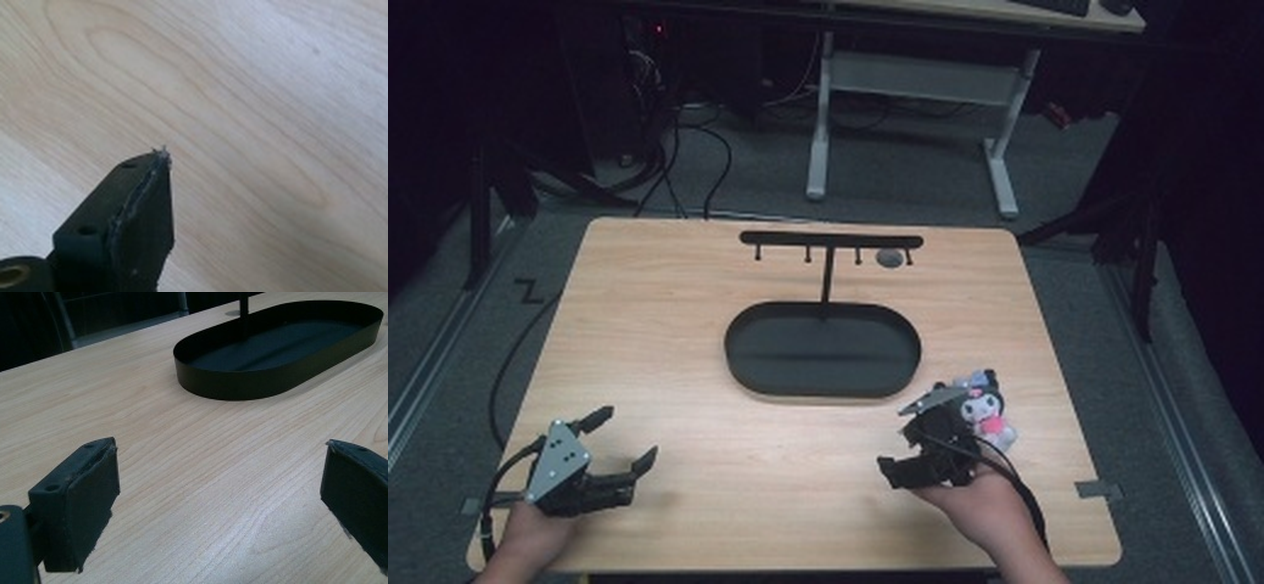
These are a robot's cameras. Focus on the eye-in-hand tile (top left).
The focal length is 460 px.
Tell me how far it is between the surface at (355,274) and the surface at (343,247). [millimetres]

9

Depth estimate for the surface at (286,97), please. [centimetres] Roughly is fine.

15

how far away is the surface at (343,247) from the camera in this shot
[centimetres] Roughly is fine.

14

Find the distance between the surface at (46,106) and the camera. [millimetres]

171

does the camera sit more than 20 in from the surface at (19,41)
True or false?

False

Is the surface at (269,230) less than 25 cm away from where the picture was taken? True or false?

True

